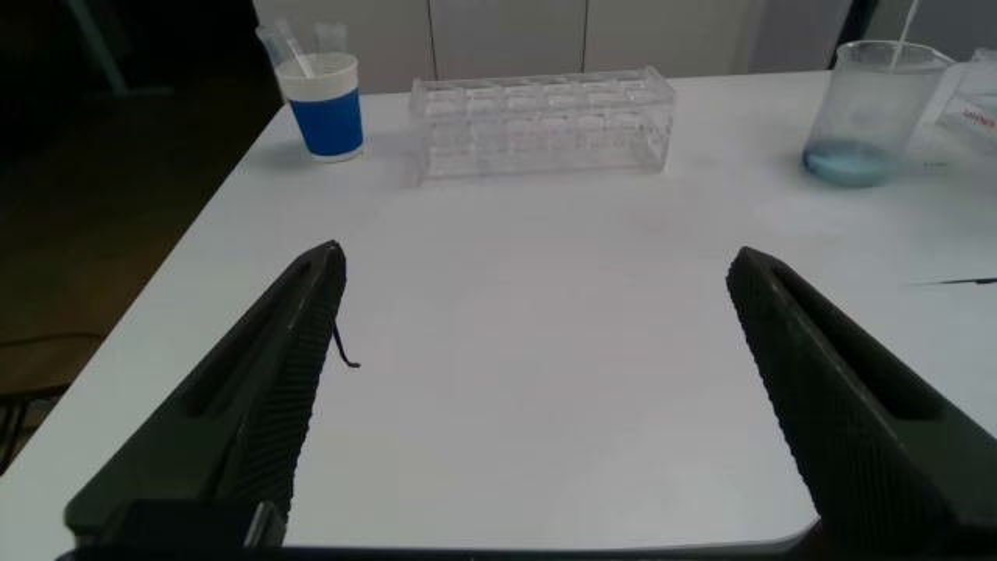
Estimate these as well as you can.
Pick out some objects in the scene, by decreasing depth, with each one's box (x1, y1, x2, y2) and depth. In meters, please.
1. blue and white paper cup: [276, 53, 363, 162], 0.480 m
2. clear plastic container: [410, 67, 675, 179], 0.463 m
3. clear plastic beaker: [802, 41, 953, 185], 0.395 m

